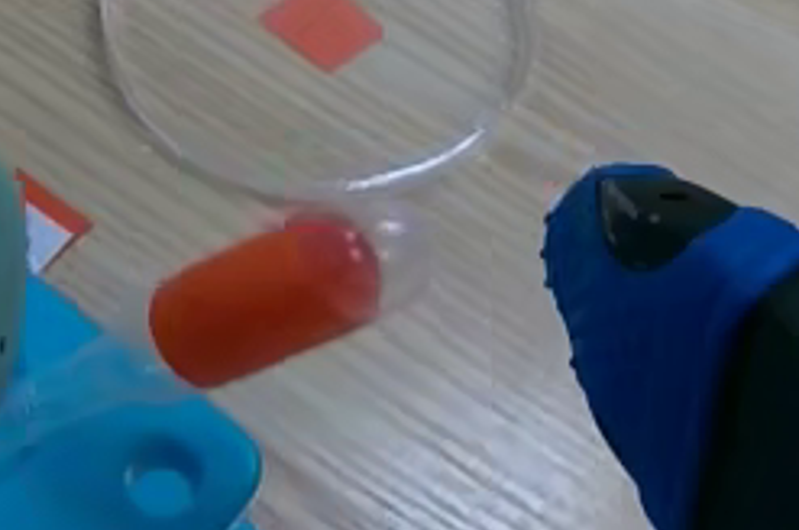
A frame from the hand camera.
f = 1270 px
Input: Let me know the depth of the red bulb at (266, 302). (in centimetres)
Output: Approximately 11.8 centimetres
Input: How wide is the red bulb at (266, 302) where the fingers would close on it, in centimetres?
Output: Approximately 1.2 centimetres
